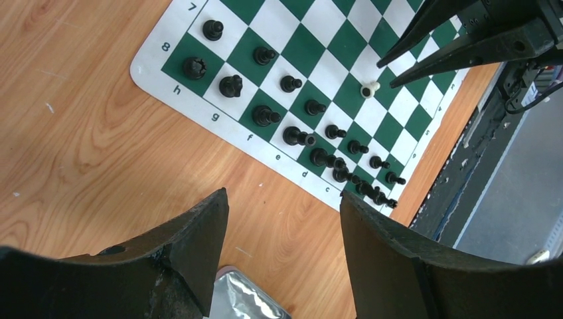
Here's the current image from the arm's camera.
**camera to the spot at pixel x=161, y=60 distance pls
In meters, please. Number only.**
0.222

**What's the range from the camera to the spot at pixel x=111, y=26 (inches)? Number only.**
8.0

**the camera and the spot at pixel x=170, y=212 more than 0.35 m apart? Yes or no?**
no

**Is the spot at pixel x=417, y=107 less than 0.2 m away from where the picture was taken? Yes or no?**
no

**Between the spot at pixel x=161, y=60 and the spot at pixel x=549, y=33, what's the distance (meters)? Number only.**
0.260

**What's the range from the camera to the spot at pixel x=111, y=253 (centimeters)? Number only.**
7.1

